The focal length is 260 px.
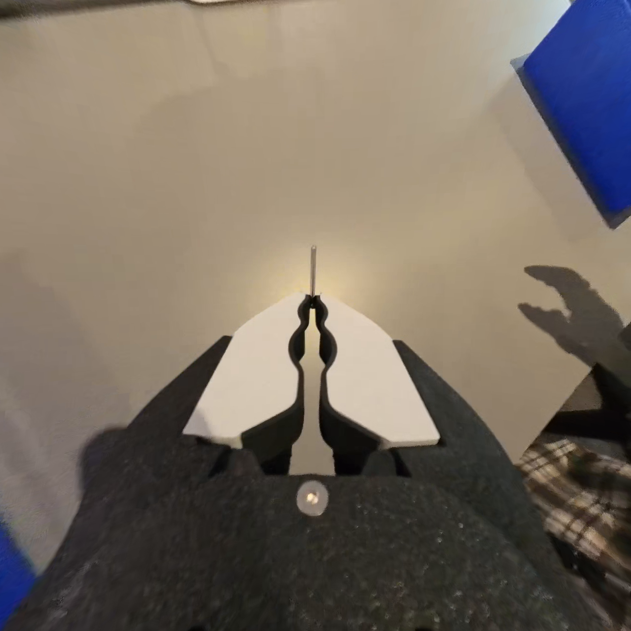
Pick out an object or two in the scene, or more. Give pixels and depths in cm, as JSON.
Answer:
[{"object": "blue bin", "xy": [587, 112], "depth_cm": 37.1}, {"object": "bare tabletop", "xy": [204, 171], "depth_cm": 23.8}]

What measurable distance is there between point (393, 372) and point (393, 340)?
0.63 inches

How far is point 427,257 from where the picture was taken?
0.957ft

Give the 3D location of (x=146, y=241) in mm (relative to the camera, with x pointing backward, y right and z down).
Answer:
(-215, -137, -60)

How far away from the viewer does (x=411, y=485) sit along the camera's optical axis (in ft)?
0.170

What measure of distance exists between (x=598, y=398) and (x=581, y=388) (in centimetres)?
3.2

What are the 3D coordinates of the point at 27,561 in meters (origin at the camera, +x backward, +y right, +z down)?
(-0.163, -0.177, 0.151)

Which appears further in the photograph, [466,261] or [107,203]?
[466,261]

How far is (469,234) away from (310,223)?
19.7cm

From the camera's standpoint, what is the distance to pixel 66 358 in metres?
0.186

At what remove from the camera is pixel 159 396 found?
7.2cm

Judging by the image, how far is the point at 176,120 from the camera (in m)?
0.239

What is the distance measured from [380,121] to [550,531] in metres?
0.484

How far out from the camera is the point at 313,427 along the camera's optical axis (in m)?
0.226

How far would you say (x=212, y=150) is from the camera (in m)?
0.243

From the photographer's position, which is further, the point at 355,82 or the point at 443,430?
the point at 355,82

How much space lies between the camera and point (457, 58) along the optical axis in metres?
0.363

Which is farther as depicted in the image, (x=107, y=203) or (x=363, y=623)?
(x=107, y=203)
